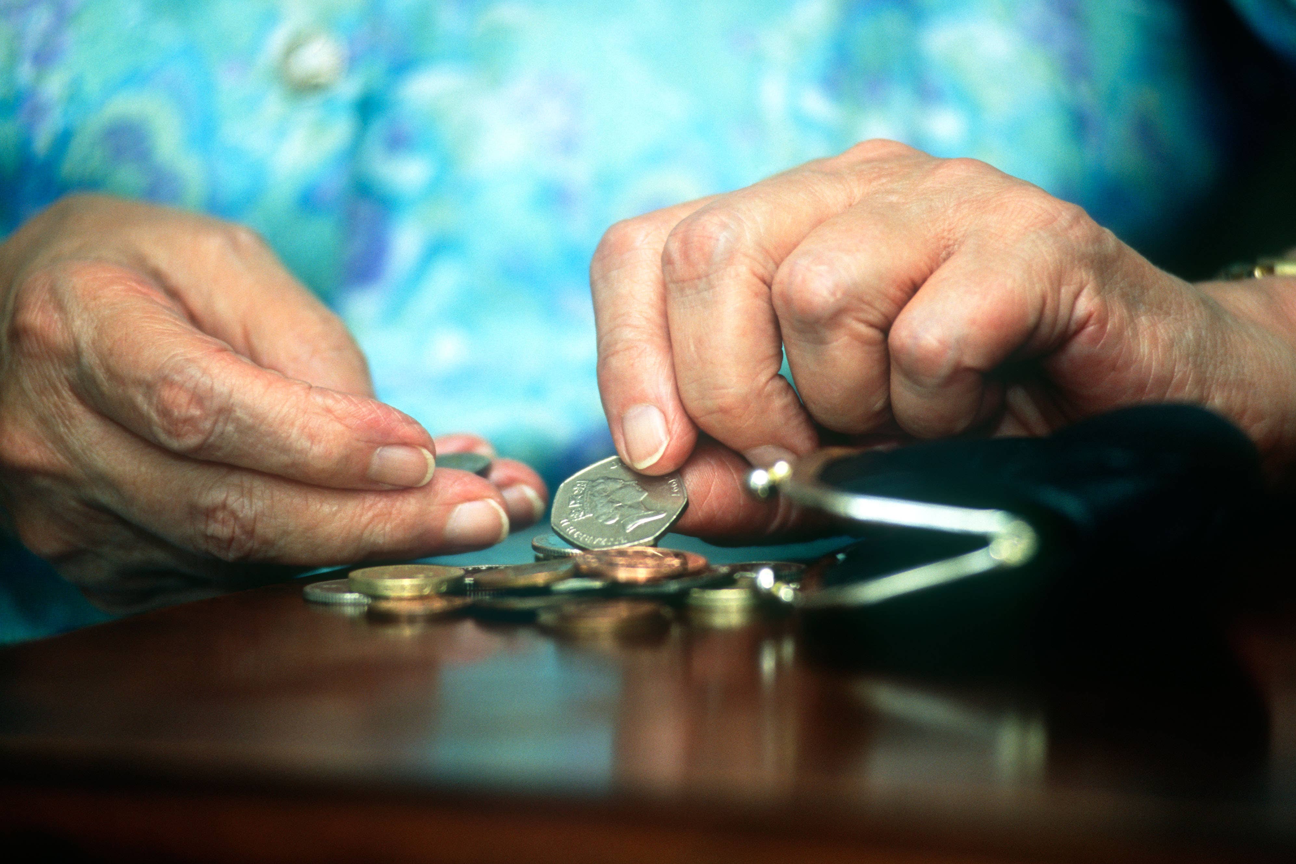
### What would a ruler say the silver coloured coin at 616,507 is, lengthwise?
Approx. 2.8 cm.

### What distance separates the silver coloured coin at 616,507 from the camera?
Approx. 25.9 cm.

